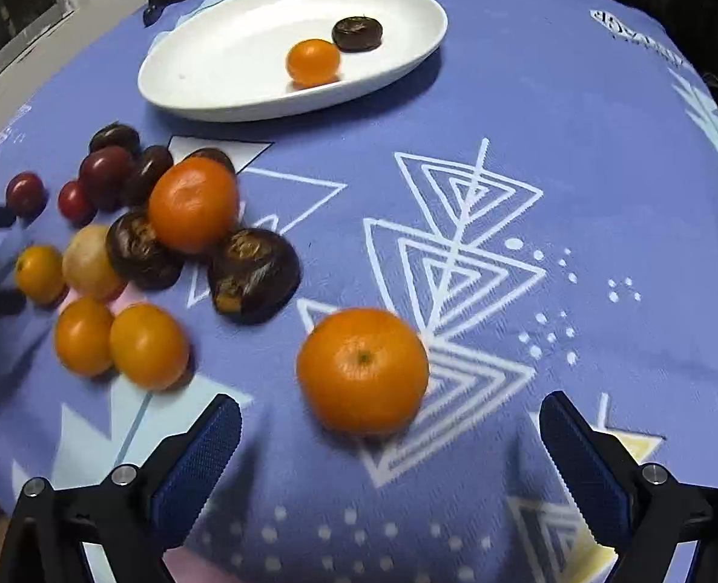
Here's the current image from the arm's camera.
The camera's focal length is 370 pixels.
Seen from the camera, which is farther off, the small orange fruit at (313,61) or the mandarin at (362,371)? -> small orange fruit
I want to know how far the mandarin at (362,371) is from the small orange fruit at (313,61). I need it in centimetres. A rough figure will do. Just the number. -> 20
Quick one: depth of the dark brown fruit at (357,33) (centimetres)? A rough figure will do. Just the number. -> 24
At what distance from the camera does the spot at pixel (652,460) appear (centimetres)? A rough figure will do. Just the number. -> 12
What's the range from the camera to the white plate at (220,78) (centimetres)? A rough figure will do. Just the number. -> 25
The spot at pixel (161,89) is less than 40 cm from camera, true? Yes or no? -> Yes
